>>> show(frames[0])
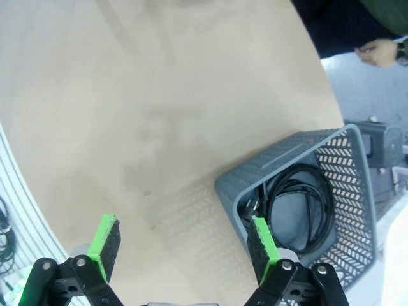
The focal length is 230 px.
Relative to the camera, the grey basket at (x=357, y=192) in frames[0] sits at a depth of 34 cm.
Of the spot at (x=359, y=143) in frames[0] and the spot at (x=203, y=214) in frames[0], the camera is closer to the spot at (x=359, y=143) in frames[0].
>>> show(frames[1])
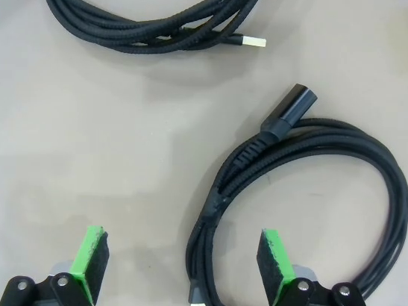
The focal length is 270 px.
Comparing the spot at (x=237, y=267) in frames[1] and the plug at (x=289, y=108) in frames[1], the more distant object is the spot at (x=237, y=267) in frames[1].
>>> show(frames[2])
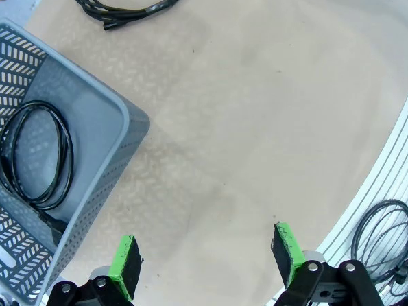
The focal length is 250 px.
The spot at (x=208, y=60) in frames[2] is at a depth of 31 cm.
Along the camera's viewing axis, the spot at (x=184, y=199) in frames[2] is 33 cm out.
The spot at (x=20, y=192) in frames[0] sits 31 cm from the camera.
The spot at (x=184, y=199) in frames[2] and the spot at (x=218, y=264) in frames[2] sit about 11 cm from each other.
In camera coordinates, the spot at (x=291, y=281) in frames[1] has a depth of 9 cm.
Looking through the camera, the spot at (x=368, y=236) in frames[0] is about 34 cm away.
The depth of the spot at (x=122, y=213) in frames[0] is 35 cm.
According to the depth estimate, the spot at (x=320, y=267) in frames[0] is 8 cm from the camera.
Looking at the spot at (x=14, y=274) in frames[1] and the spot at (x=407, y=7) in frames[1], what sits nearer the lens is the spot at (x=407, y=7) in frames[1].
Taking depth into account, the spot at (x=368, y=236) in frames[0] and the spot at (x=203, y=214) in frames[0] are 32 cm apart.
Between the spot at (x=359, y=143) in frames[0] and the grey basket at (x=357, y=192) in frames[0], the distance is 10 cm.
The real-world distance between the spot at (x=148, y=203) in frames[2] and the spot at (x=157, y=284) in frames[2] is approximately 14 cm.
